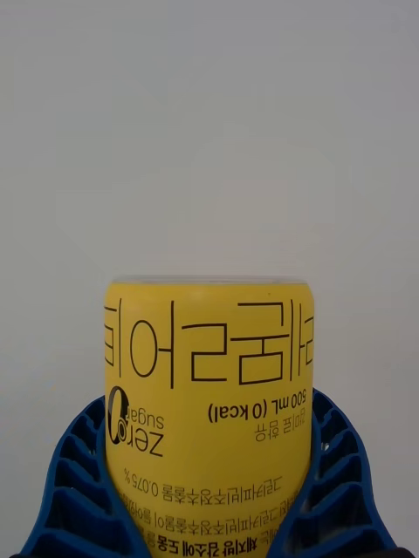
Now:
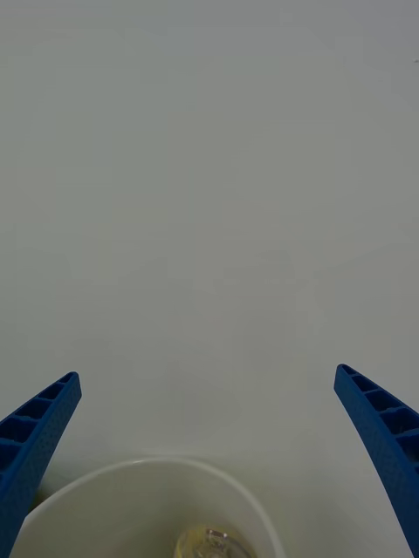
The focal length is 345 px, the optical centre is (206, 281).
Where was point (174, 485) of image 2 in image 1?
out of view
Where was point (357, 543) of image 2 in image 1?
out of view
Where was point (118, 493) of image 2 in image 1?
out of view
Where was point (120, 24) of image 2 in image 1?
out of view
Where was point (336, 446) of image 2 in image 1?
out of view
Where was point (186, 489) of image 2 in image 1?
out of view
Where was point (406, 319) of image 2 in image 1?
out of view
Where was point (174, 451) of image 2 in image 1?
out of view
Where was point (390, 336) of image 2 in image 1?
out of view
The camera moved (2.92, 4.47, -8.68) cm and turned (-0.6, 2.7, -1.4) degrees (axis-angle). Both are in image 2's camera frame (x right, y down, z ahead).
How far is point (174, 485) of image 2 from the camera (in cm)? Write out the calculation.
Match in image 1: out of view, so can't triangulate
Depth by eye ≈ 30.1 cm
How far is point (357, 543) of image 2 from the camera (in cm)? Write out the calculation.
Match in image 1: out of view, so can't triangulate
Depth by eye ≈ 30.0 cm
